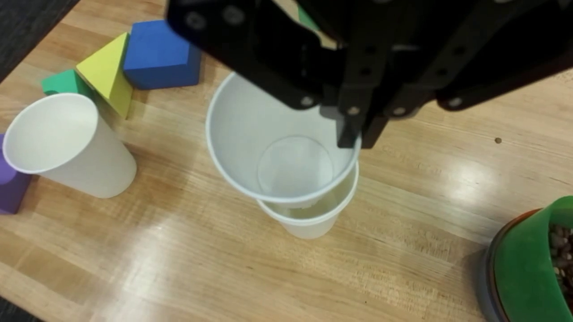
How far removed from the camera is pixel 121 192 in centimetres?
38.3

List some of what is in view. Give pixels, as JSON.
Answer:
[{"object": "green bowl", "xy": [521, 263]}]

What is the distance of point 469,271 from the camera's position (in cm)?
31.0

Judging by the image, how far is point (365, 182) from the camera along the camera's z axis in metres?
0.354
